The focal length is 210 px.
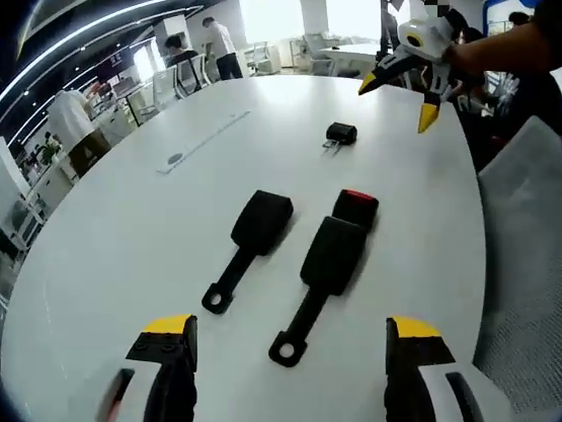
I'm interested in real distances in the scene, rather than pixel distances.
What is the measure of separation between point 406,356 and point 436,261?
192mm

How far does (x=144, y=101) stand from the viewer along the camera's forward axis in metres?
2.303

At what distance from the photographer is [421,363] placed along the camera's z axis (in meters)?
0.053

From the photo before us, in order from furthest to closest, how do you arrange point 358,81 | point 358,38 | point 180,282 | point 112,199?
point 358,38, point 358,81, point 112,199, point 180,282

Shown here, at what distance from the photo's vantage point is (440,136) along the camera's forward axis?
0.361 metres

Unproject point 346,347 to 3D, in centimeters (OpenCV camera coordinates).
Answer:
(6.1, 12.8, 16.4)

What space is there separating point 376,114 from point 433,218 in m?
0.319

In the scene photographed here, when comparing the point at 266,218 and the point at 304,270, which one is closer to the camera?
the point at 304,270

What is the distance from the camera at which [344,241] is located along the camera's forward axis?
0.207 meters

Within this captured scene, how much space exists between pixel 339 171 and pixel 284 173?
0.088 meters

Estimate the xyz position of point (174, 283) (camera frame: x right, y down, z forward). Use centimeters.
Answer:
(-13.5, 9.1, 23.5)

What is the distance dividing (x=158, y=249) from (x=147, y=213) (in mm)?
100

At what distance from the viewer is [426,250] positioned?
0.210 m

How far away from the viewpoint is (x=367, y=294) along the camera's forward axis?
194 millimetres

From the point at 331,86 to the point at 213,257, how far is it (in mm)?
654

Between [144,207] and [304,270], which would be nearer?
[304,270]

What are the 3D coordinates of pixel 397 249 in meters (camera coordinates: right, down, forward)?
(0.135, 0.044, 0.220)

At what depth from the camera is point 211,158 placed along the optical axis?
0.409 meters

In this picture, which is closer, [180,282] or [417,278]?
[417,278]

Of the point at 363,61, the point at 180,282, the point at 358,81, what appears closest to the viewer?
the point at 180,282

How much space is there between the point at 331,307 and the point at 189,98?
1.012 m

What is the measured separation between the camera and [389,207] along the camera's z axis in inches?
10.27

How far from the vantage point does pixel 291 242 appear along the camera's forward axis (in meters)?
0.251
